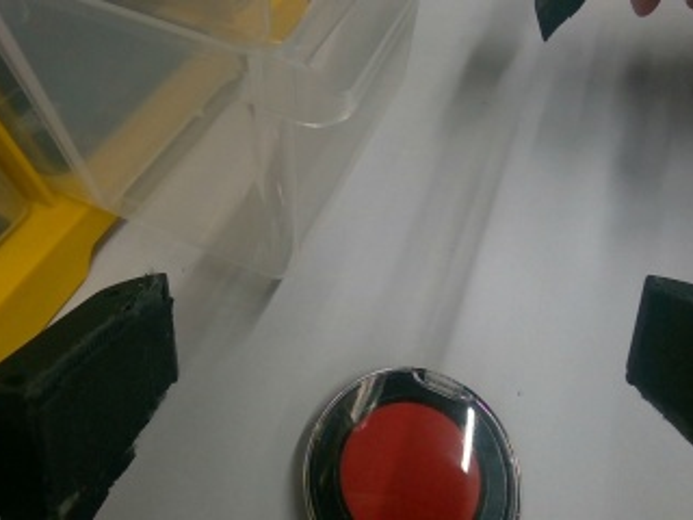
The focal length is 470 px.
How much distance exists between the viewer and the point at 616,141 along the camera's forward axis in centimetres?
22.7

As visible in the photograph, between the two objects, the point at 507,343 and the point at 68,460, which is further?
the point at 507,343

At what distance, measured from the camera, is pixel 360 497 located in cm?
13.1

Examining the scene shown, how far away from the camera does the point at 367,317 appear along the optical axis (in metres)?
0.170

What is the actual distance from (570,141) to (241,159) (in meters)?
0.179

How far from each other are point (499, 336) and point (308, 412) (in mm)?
72

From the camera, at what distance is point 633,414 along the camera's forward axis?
15.4 cm

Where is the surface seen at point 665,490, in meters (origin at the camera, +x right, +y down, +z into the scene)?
(0.099, 0.071, 0.141)

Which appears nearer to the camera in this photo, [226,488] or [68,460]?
[68,460]

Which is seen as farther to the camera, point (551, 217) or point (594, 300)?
point (551, 217)

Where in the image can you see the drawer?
(226, 98)

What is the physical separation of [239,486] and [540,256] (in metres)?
0.139

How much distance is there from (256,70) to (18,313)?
0.382 ft

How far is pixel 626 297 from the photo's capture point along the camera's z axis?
0.586 ft

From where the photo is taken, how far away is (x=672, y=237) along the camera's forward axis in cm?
19.5

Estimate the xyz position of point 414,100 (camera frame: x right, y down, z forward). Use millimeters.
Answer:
(35, -82, 240)

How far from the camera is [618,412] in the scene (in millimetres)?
154

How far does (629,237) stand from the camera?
0.640 ft
